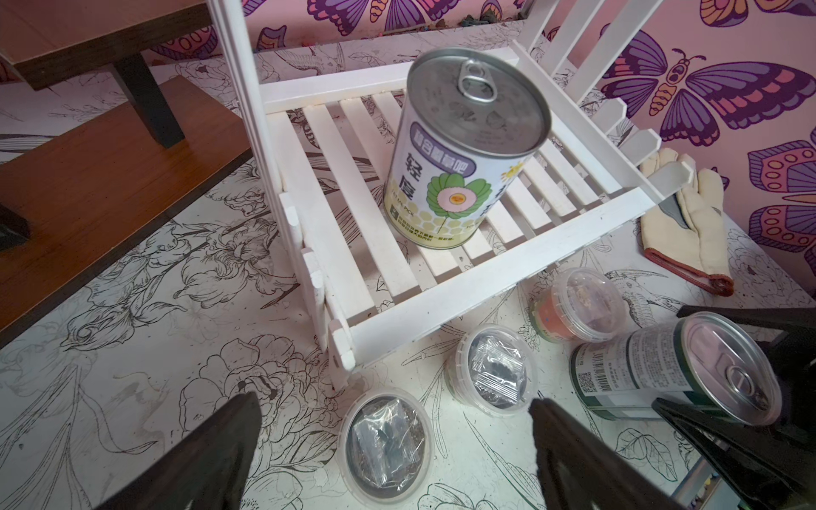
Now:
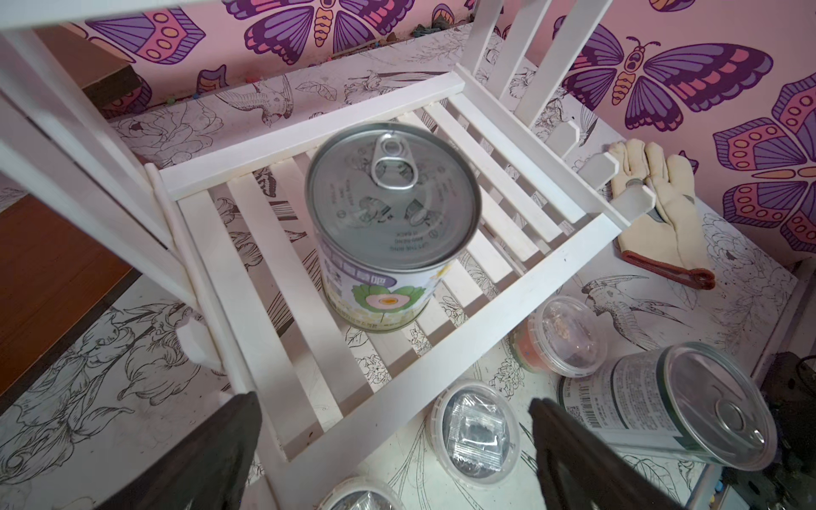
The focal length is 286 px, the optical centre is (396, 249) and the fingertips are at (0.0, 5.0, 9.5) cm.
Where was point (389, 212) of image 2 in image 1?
[473, 115]
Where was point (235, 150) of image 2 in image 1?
[312, 81]
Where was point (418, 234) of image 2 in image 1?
[497, 135]
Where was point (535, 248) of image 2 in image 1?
[573, 208]
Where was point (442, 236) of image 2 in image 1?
[517, 140]
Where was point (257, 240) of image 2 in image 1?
[329, 164]
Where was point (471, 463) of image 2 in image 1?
[491, 393]
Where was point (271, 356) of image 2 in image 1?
[339, 252]
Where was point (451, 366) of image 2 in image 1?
[493, 282]
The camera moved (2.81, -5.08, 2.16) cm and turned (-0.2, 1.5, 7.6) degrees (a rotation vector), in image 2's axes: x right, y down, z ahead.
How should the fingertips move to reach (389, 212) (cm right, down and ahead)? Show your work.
Match in image 1: (473, 115)
Lens distortion: small
Corrected for the turn = (473, 115) rotated by (0.2, -1.5, -7.6) degrees = (447, 106)
Shift in y = 106 - 212 = -106 px
Pixels from centre = 106 - 249 = -143 px
Depth = (focal length * move down - pixels from centre * move ahead) / shift = (286 * (-5.08) - (-143) * 2.16) / (-106) = (-1452.88 - (-308.88)) / (-106) = -1144 / (-106) = 10.8 cm
Right of the camera = (x - centre x) * depth / focal length = (389 - 396) * 10.8 / 286 = -0.3 cm
Down from the camera = (y - centre y) * depth / focal length = (212 - 249) * 10.8 / 286 = -1.4 cm
From the fingertips = (right, down, depth) - fingertips = (-0.3, -1.4, 10.8) - (0.0, 5.0, 9.5) = (-0.3, -6.4, 1.3) cm
Between the fingers? no
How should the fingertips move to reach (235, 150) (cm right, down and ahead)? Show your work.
Match in image 1: (312, 81)
Lens distortion: small, but non-square pixels can throw off triangulation
Estimated depth: about 21.1 cm
Right of the camera: about -11.8 cm
Down from the camera: about -6.9 cm
From the fingertips = (right, down, depth) - fingertips = (-11.8, -6.9, 21.1) - (0.0, 5.0, 9.5) = (-11.8, -11.9, 11.6) cm
Between the fingers? no
